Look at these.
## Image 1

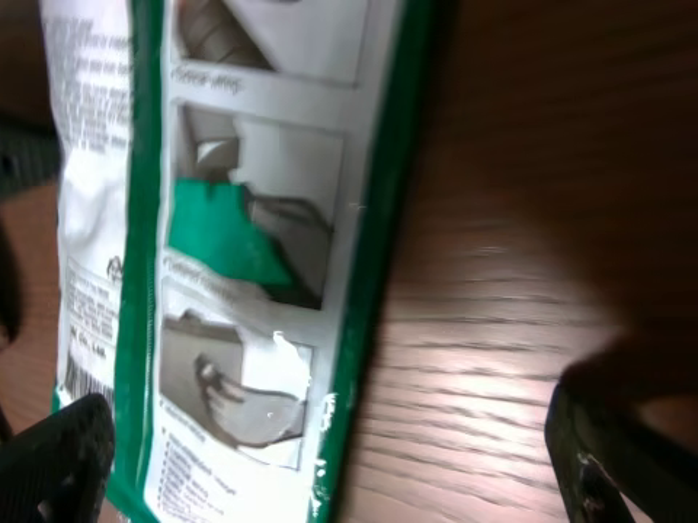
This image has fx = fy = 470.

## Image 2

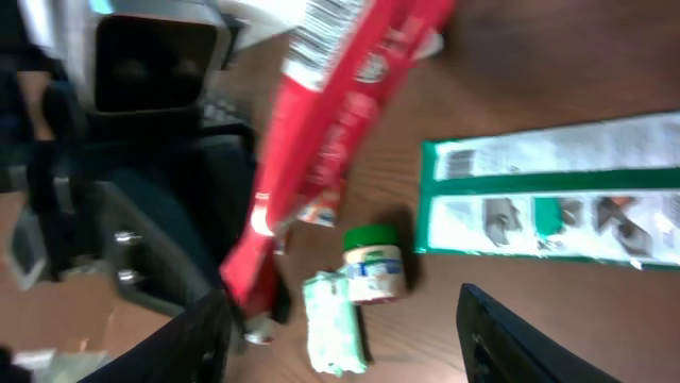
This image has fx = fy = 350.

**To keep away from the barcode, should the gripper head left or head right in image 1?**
right

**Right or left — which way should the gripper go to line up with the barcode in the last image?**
right

